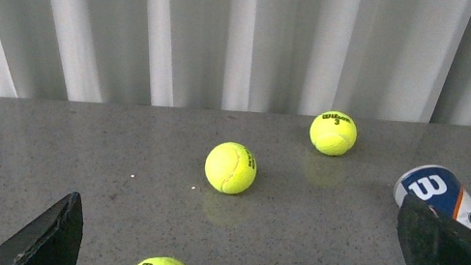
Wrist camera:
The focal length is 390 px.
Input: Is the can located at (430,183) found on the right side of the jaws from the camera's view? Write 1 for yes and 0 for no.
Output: 1
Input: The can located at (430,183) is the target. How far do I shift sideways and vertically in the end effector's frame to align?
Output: Right: 21.7 cm, then down: 16.6 cm.
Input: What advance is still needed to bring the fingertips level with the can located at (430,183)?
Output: Approximately 22.2 cm.
